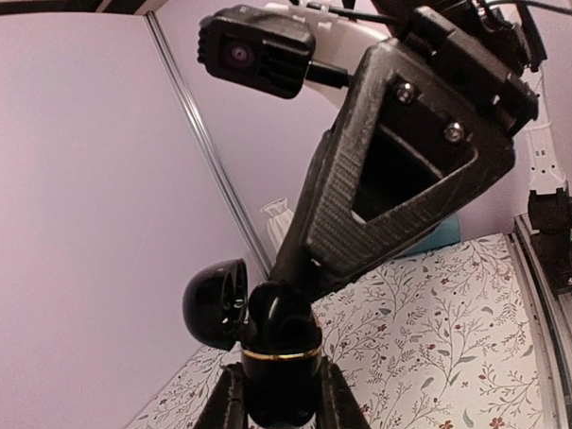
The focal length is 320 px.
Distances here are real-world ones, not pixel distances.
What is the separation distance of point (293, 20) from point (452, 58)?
0.239 feet

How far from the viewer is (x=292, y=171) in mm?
862

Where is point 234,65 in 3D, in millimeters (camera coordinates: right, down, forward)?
(-23, -68, 137)

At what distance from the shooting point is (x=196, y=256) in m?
0.82

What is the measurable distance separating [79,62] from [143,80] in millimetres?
199

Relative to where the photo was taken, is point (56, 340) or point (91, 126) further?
point (91, 126)

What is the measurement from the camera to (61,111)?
1.882 feet

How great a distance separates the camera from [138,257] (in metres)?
0.67

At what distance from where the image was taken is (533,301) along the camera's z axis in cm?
39.8

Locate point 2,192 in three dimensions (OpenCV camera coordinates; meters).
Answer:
(-0.532, -0.042, 0.442)

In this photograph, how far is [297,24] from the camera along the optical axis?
12.7cm

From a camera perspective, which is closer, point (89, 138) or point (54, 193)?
point (54, 193)

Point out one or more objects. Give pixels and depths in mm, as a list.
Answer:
- open charging case (279, 363): 72 mm

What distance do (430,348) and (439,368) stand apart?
48 mm

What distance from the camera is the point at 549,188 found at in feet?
1.25

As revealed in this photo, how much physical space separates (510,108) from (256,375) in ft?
0.41

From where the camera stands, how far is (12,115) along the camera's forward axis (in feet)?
1.55

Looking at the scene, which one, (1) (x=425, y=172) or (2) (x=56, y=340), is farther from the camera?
(2) (x=56, y=340)
